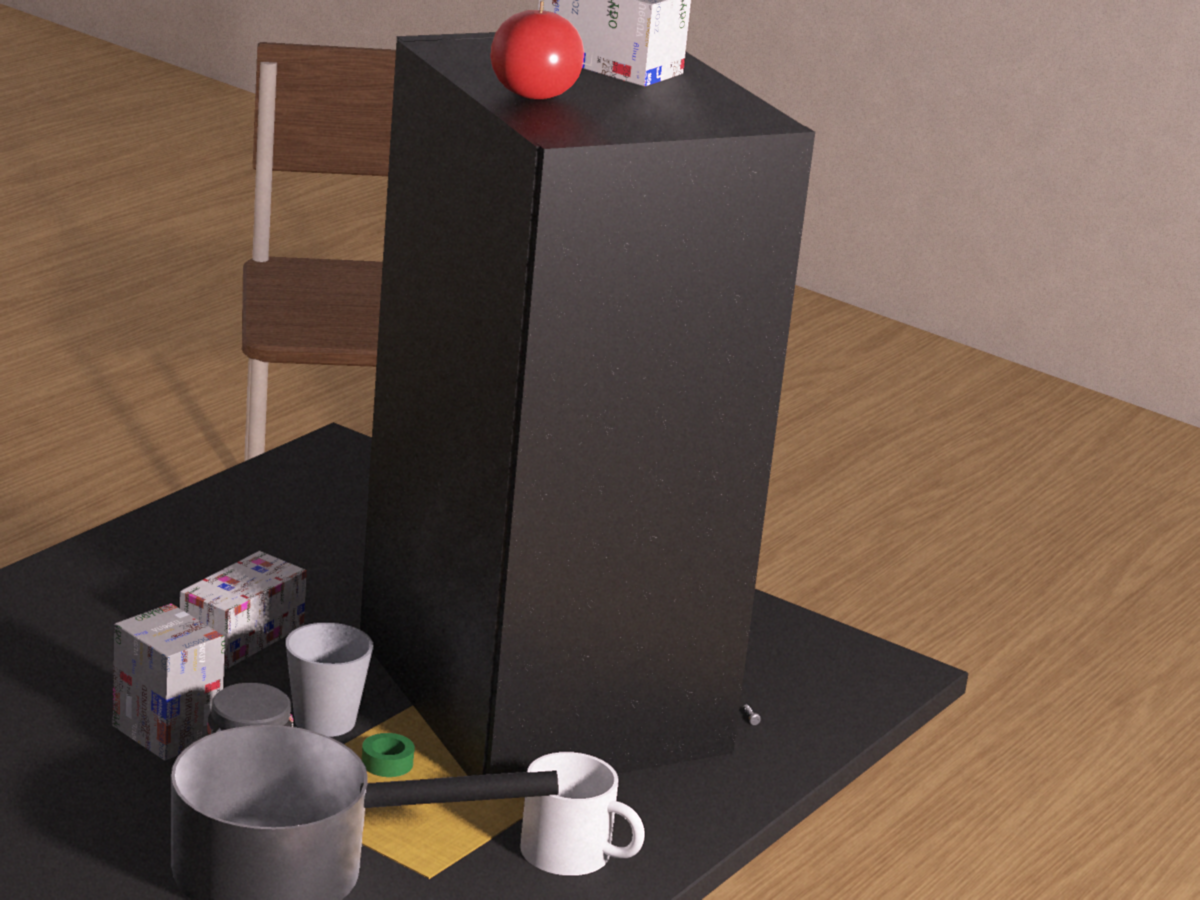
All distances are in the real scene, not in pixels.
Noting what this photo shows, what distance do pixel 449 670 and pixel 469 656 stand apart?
5.6 cm

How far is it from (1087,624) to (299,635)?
2.421 meters

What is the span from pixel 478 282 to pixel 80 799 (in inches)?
23.52

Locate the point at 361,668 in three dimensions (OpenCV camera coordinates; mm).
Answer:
(-228, 209, 2527)

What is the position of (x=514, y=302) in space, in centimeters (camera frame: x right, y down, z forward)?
(-7.4, -12.8, 229.2)

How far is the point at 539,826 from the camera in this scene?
236.3 cm

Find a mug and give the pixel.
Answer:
[576, 817]

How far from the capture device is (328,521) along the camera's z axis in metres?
2.971

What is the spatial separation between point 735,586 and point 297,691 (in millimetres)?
433

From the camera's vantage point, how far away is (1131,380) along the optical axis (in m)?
5.622

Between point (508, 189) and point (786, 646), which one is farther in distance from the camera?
point (786, 646)

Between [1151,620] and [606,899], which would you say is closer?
[606,899]

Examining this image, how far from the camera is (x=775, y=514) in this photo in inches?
195.93

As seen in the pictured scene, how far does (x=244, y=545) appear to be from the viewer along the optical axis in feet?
9.510

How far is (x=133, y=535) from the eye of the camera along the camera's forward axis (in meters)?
2.896

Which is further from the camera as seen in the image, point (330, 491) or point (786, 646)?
point (330, 491)

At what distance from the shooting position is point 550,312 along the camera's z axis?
7.487ft

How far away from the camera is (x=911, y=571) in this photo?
15.785 feet
